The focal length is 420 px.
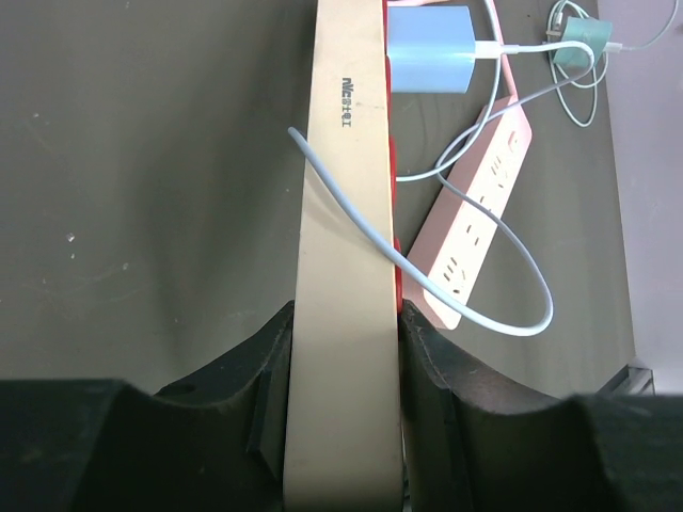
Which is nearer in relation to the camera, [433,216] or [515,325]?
[433,216]

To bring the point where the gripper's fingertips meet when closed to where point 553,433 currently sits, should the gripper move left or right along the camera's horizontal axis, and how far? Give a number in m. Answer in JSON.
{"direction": "right", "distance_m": 0.018}

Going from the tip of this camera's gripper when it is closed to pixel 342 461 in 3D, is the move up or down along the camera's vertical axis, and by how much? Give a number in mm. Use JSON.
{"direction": "down", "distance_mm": 28}

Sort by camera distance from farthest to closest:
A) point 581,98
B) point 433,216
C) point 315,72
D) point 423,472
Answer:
point 581,98
point 433,216
point 315,72
point 423,472

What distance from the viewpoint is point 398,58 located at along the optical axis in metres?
0.193

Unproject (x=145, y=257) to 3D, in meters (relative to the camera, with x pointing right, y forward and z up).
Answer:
(-0.083, 0.170, 0.000)

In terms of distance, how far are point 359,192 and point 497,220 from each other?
187 mm

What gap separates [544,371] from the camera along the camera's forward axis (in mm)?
401

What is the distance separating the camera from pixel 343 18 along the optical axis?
17.3 centimetres

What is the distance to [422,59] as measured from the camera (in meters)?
0.193

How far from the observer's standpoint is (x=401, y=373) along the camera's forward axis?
117mm

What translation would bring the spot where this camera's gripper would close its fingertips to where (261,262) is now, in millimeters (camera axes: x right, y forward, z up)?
(-43, 56, 16)

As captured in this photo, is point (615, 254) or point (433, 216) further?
point (615, 254)

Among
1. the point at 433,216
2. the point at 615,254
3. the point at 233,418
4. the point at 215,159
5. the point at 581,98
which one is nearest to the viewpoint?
the point at 233,418

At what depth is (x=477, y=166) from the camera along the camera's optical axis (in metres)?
0.291

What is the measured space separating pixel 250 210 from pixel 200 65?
0.229 feet

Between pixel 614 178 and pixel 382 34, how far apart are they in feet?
1.797

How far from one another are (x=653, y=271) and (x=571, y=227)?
0.778 feet

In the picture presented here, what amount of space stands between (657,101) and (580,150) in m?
0.198

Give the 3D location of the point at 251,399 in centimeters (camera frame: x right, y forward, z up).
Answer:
(-1.7, 7.3, -2.5)

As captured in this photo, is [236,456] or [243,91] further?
[243,91]

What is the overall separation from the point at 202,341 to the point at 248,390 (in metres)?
0.121

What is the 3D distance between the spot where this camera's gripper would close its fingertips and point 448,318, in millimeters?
127

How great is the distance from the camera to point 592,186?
52.1 centimetres

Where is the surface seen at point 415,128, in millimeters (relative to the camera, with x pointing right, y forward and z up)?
(48, 291, 90)

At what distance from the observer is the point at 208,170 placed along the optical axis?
0.190 m

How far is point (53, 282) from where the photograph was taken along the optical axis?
14.9cm
